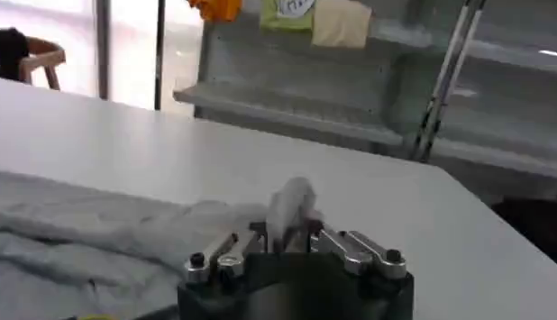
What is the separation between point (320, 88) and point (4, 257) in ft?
4.580

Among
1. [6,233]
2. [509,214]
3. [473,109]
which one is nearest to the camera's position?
[6,233]

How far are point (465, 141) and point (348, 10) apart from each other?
30.93 inches

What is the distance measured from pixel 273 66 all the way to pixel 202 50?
0.359m

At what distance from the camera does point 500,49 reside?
105.0 centimetres

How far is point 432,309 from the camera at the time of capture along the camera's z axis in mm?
242

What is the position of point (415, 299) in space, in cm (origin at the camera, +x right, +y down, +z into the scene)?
(11.6, 11.9, 25.0)

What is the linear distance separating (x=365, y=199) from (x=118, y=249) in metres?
0.311

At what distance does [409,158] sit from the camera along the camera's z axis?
107.3 cm

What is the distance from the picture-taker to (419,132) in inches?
40.86

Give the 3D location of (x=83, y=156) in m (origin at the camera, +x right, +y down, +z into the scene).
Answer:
(-0.255, -0.005, 0.386)

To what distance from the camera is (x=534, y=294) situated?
286 millimetres

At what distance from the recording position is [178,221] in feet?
0.898

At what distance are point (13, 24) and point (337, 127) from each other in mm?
2067

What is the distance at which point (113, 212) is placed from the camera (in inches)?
11.20

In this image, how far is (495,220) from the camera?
433 millimetres

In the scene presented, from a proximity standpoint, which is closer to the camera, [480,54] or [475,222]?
[475,222]

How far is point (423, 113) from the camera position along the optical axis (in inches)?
40.45

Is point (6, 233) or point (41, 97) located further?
point (41, 97)

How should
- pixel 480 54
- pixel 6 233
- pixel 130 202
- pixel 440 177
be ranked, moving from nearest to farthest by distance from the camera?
pixel 6 233, pixel 130 202, pixel 440 177, pixel 480 54

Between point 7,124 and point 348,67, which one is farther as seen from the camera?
point 348,67

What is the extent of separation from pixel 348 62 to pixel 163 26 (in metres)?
0.837

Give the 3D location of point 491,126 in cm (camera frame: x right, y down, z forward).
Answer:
(105.4, -16.5, 146.4)
